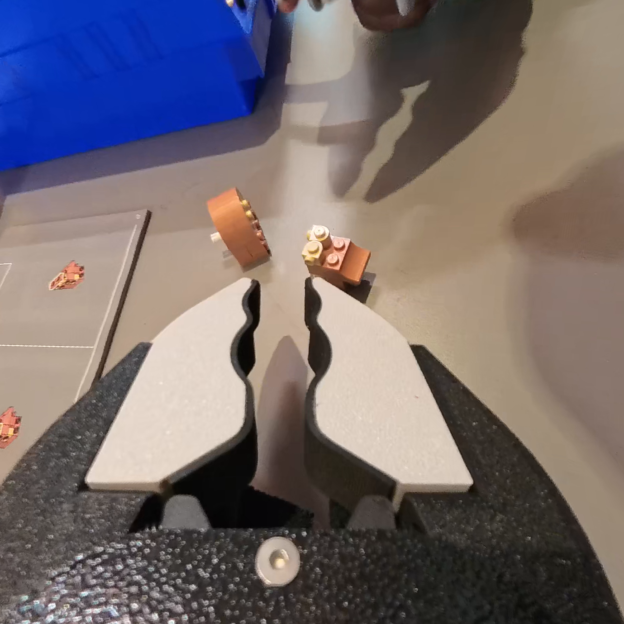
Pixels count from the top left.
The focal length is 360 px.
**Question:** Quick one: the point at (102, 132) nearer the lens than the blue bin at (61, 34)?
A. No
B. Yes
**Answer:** A. No

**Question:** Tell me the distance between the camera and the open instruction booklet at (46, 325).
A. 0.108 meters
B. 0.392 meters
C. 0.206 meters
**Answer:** C. 0.206 meters

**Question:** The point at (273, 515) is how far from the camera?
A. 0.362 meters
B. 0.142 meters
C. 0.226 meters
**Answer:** B. 0.142 meters

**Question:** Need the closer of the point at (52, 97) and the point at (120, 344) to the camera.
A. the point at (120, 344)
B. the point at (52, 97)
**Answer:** A. the point at (120, 344)

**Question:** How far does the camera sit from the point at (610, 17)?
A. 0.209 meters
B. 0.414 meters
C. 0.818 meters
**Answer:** A. 0.209 meters

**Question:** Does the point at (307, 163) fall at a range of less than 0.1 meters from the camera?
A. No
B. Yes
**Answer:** A. No

